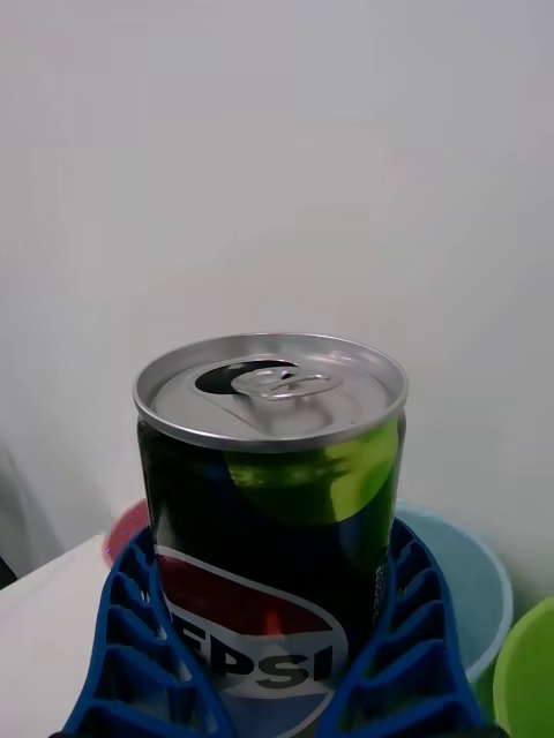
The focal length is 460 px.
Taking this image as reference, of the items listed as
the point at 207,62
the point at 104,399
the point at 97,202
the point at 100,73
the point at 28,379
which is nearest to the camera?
the point at 207,62

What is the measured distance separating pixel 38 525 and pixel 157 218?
48.99 inches

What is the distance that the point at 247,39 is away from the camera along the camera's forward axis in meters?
0.32

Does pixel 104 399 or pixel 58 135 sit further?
pixel 104 399

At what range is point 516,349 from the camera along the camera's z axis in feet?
0.85

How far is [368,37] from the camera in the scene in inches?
10.26

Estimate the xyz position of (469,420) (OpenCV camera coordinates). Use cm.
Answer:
(12.7, 3.1, 29.2)

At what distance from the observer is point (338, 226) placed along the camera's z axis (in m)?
0.32

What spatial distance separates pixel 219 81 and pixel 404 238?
198 millimetres

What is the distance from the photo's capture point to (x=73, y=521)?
1.07 meters

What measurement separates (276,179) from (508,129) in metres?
0.16

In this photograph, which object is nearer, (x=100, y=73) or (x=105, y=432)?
(x=100, y=73)

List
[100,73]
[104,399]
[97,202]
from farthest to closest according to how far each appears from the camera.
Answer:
1. [104,399]
2. [97,202]
3. [100,73]

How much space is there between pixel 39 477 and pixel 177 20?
1108mm

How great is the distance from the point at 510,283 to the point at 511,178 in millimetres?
55

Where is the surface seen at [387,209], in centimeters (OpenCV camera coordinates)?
(7.3, -10.3, 28.6)

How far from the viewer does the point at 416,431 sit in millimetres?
323

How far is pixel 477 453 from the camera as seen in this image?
0.969 feet

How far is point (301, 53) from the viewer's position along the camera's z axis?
0.961 ft

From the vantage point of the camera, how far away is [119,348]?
2.003 feet

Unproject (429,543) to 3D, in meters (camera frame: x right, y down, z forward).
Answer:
(0.109, 0.119, 0.313)

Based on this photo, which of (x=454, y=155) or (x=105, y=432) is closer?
(x=454, y=155)

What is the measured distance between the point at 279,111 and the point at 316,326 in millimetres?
157
